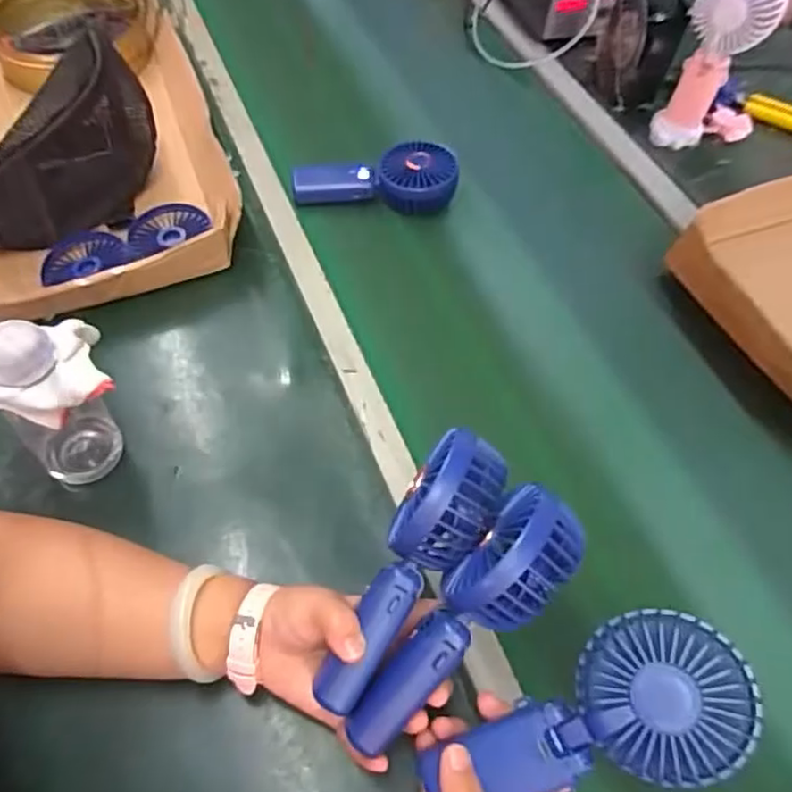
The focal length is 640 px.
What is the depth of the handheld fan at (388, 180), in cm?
71.5
